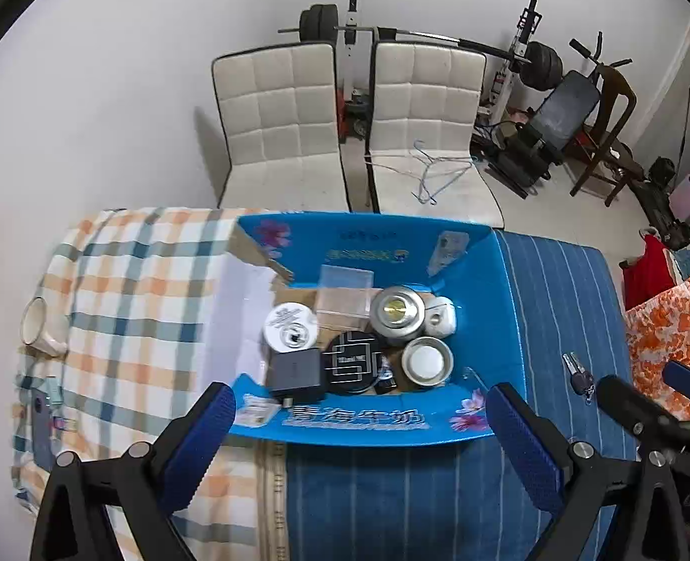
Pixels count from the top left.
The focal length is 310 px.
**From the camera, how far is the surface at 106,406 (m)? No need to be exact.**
0.36 m

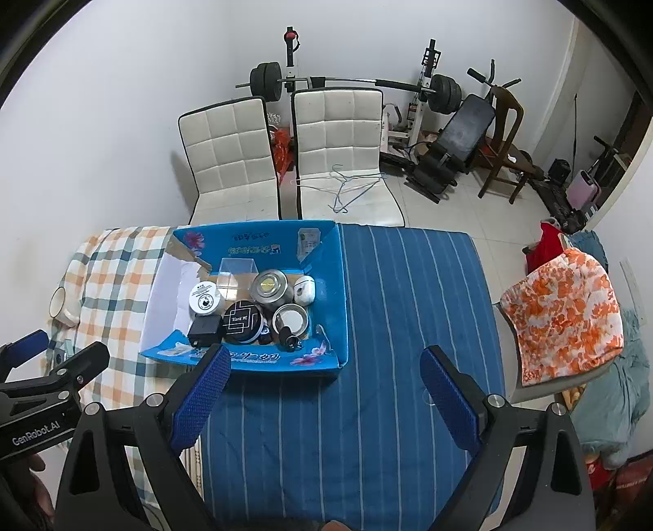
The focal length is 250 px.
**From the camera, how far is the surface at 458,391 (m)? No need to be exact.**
0.08 m

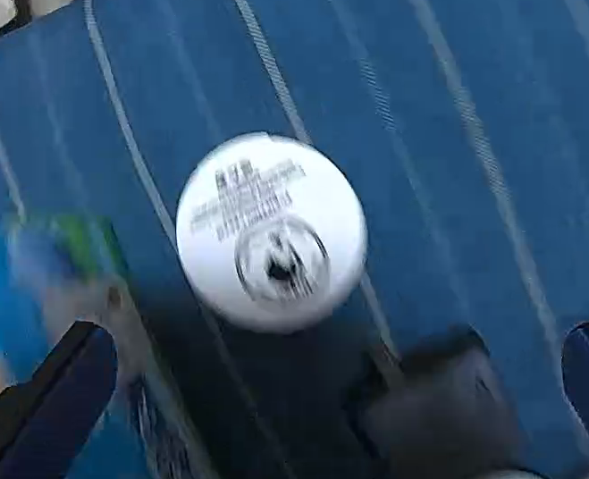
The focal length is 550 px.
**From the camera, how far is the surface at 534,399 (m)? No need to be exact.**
0.22 m

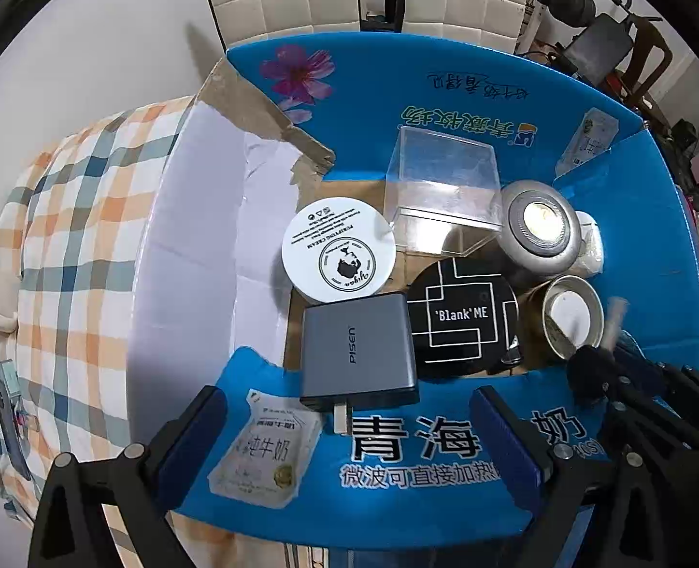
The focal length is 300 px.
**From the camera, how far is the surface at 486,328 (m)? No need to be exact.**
0.17 m

